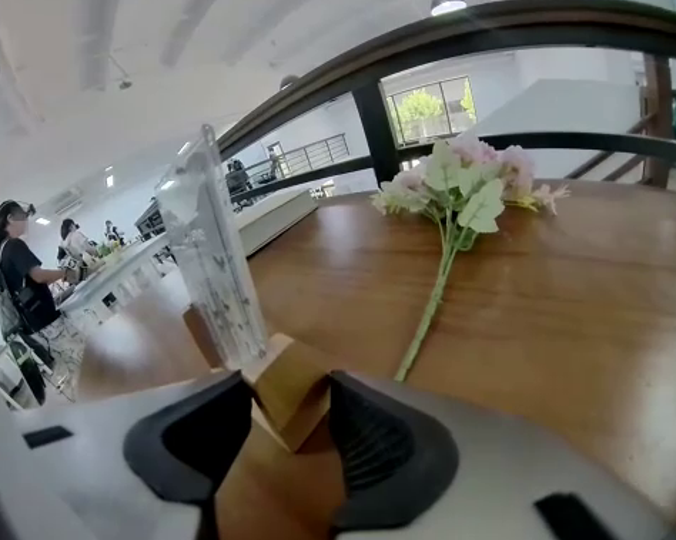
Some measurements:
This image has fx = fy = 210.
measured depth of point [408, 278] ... 18.8 cm
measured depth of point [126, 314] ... 30.1 cm
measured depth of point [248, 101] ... 385.6 cm
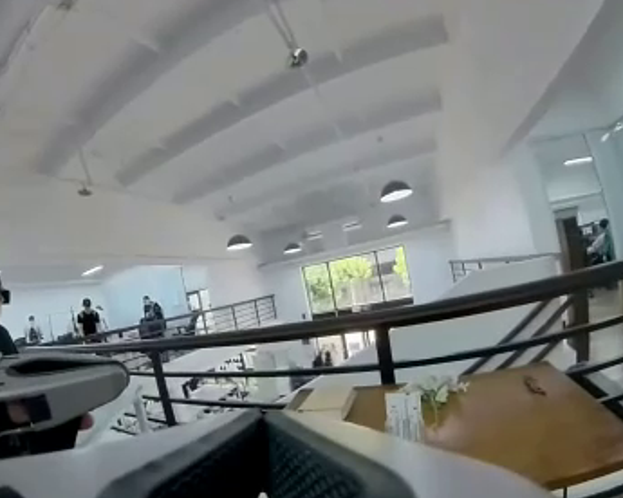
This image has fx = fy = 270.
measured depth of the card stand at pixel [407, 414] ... 62.8 cm
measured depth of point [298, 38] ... 273.5 cm
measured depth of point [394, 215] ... 659.0 cm
